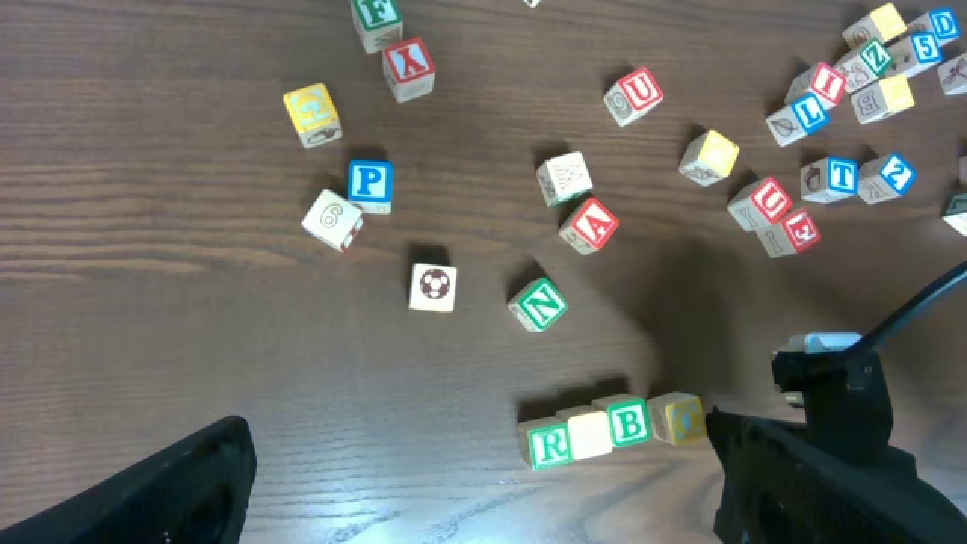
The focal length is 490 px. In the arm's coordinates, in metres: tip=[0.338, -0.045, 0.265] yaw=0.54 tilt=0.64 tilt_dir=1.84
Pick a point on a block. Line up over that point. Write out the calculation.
Block: pixel (310, 108)
Where the gripper would land: (410, 375)
Error right in the image ≈ -0.078 m
Error up in the image ≈ 0.183 m
Image right, in the arm's axes = (cos(yaw), sin(yaw)) = (cos(0.54), sin(0.54)) = (0.858, 0.514)
Image up, in the arm's axes = (-sin(yaw), cos(yaw)) = (-0.514, 0.858)
Move = error right × image right + error up × image up = -0.078 × (0.858, 0.514) + 0.183 × (-0.514, 0.858) = (-0.161, 0.117) m
New position = tip + move = (0.338, -0.045) + (-0.161, 0.117) = (0.177, 0.072) m
Length of the move = √((-0.161)² + 0.117²) = 0.199 m
Lined up to begin with (within 0.02 m)? 0.199 ≥ 0.02, so no
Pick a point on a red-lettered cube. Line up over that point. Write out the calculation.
Red-lettered cube: pixel (590, 228)
Where the gripper would land: (410, 375)
Error right in the image ≈ 0.126 m
Error up in the image ≈ 0.110 m
Image right, in the arm's axes = (cos(yaw), sin(yaw)) = (cos(0.54), sin(0.54)) = (0.858, 0.514)
Image up, in the arm's axes = (-sin(yaw), cos(yaw)) = (-0.514, 0.858)
Move = error right × image right + error up × image up = 0.126 × (0.858, 0.514) + 0.110 × (-0.514, 0.858) = (0.052, 0.159) m
New position = tip + move = (0.338, -0.045) + (0.052, 0.159) = (0.390, 0.114) m
Length of the move = √(0.052² + 0.159²) = 0.167 m
Lined up to begin with (within 0.02 m)? 0.167 ≥ 0.02, so no
